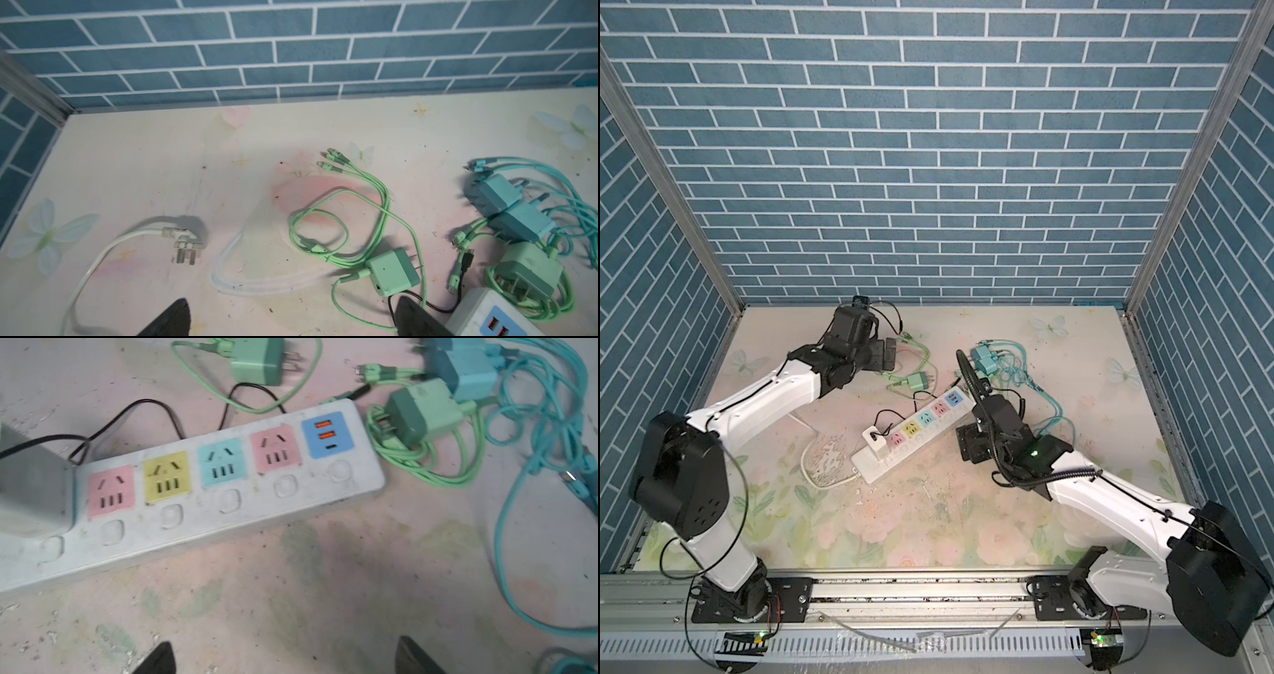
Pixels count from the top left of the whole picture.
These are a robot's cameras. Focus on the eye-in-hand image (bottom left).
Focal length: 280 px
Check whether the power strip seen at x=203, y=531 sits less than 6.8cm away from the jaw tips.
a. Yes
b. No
b
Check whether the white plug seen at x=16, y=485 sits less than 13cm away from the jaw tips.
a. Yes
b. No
b
